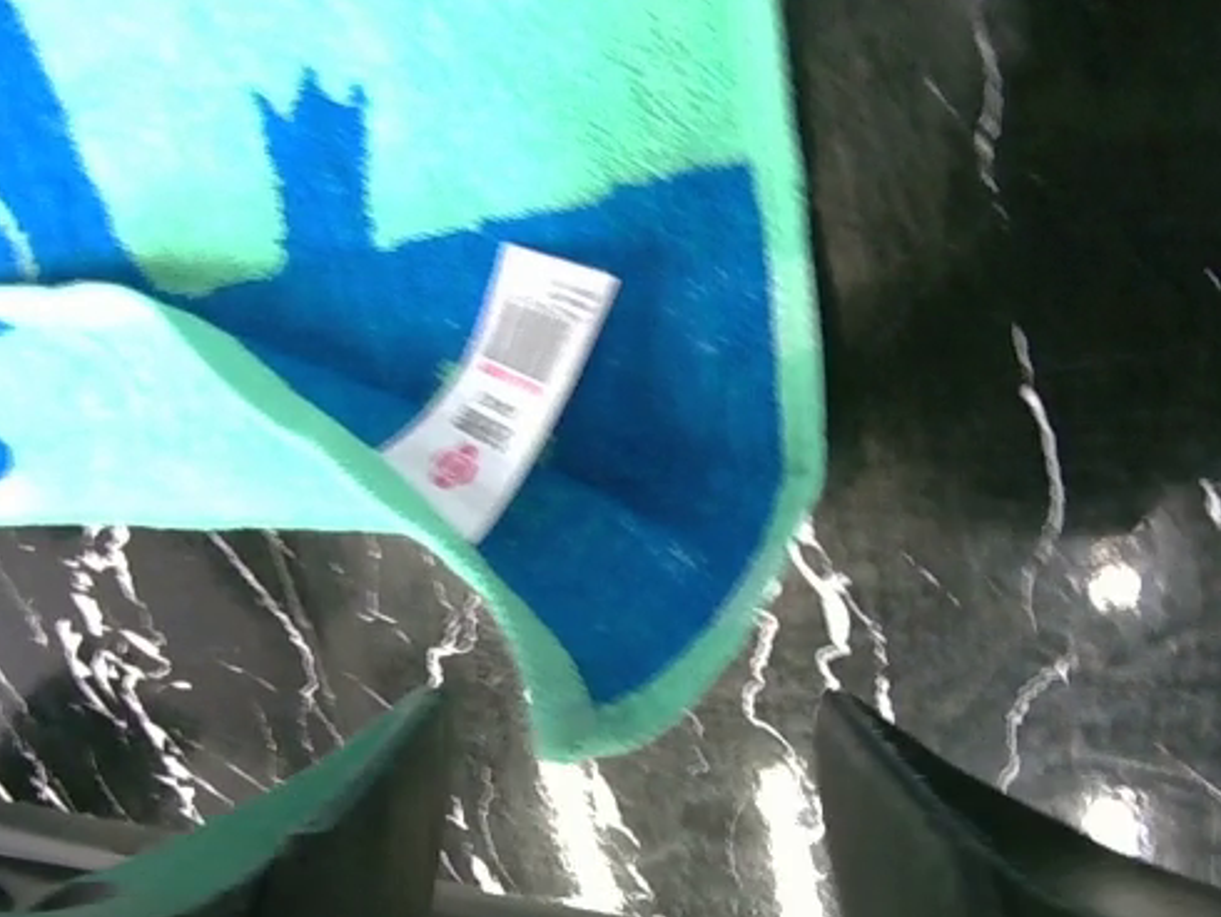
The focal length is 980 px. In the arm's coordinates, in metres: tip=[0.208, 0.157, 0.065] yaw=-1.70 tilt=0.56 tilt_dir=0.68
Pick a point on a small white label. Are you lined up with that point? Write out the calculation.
Small white label: pixel (519, 352)
Going straight down, the gripper lands at: (659, 678)
Error right in the image ≈ -0.044 m
Error up in the image ≈ 0.040 m
Image right, in the arm's axes = (cos(yaw), sin(yaw)) = (cos(-1.70), sin(-1.70)) = (-0.129, -0.992)
Image up, in the arm's axes = (-sin(yaw), cos(yaw)) = (0.992, -0.129)
Move = error right * image right + error up * image up = -0.044 * (-0.129, -0.992) + 0.040 * (0.992, -0.129) = (0.045, 0.038) m
Goal = tip + move = (0.208, 0.157) + (0.045, 0.038) = (0.253, 0.195) m
Length of the move = sqrt(0.045^2 + 0.038^2) = 0.059 m
Lined up (within 0.02 m)? 0.059 >= 0.02, so no
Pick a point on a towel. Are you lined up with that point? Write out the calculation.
Towel: pixel (175, 228)
Going straight down, the gripper lands at: (659, 678)
Error right in the image ≈ -0.127 m
Error up in the image ≈ 0.059 m
Image right, in the arm's axes = (cos(yaw), sin(yaw)) = (cos(-1.70), sin(-1.70)) = (-0.129, -0.992)
Image up, in the arm's axes = (-sin(yaw), cos(yaw)) = (0.992, -0.129)
Move = error right * image right + error up * image up = -0.127 * (-0.129, -0.992) + 0.059 * (0.992, -0.129) = (0.075, 0.118) m
Goal = tip + move = (0.208, 0.157) + (0.075, 0.118) = (0.283, 0.275) m
Length of the move = sqrt(0.075^2 + 0.118^2) = 0.140 m
Lined up (within 0.02 m)? 0.140 >= 0.02, so no
